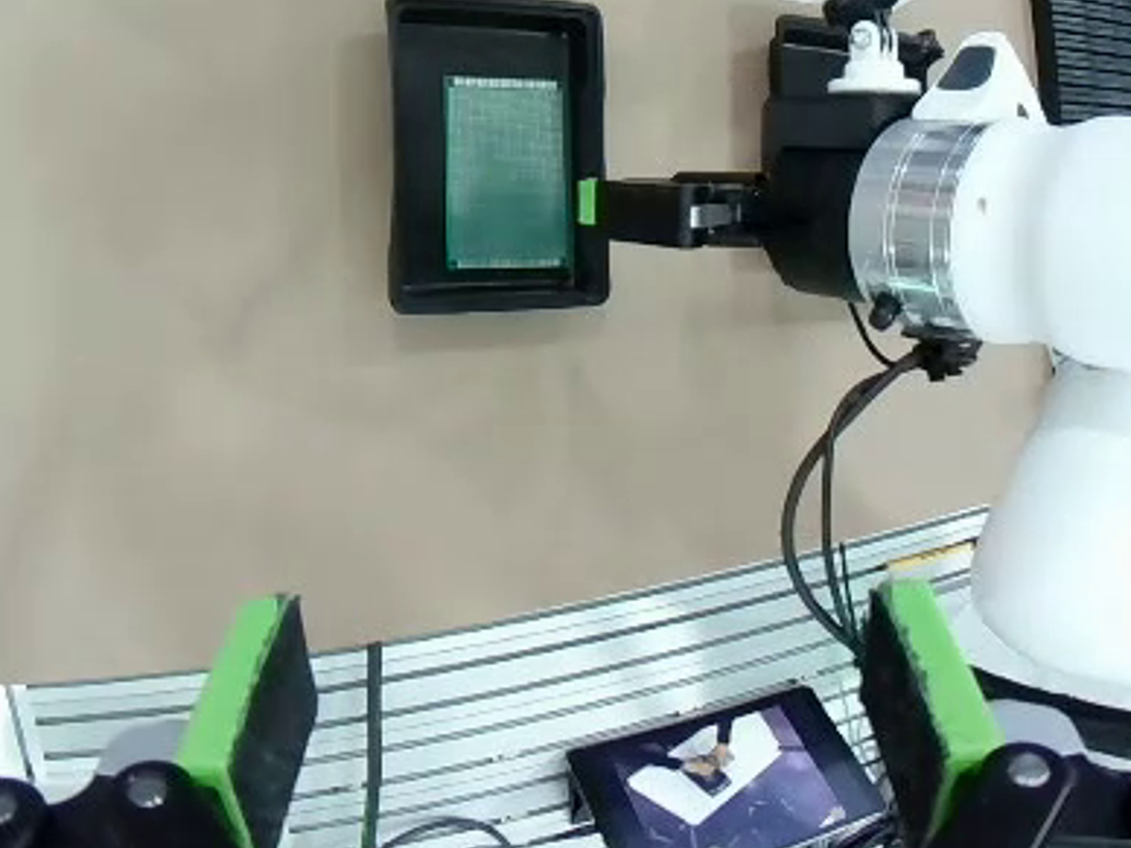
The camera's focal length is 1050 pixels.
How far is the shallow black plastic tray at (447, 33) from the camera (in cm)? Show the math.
Real size ≈ 12.9 cm
Edge pixels: (394, 152), (601, 152)
Apparent size = 601 − 394 = 207 px
Distance = focal length × real size ÷ apparent size = 1050 × 12.9 ÷ 207 = 65.4 cm
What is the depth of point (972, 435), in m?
0.82
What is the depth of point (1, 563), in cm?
53.4
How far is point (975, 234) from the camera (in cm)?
35.6
